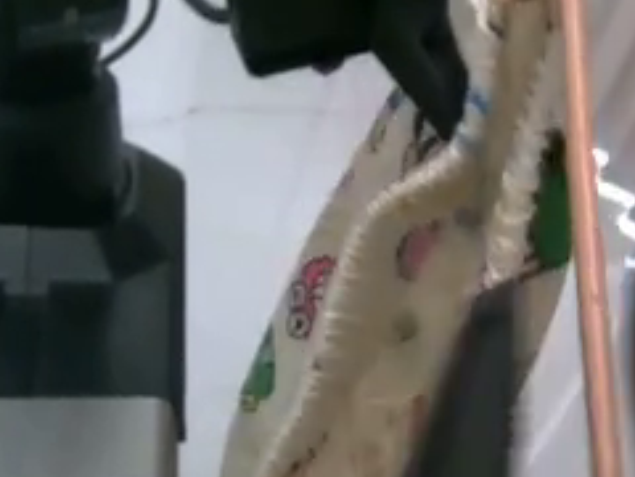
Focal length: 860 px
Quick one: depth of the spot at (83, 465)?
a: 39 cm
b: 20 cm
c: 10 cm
a
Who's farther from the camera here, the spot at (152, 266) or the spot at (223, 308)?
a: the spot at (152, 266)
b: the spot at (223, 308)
b
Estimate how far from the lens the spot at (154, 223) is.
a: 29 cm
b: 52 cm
b
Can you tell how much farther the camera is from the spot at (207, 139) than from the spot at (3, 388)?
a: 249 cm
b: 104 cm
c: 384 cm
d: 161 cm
d
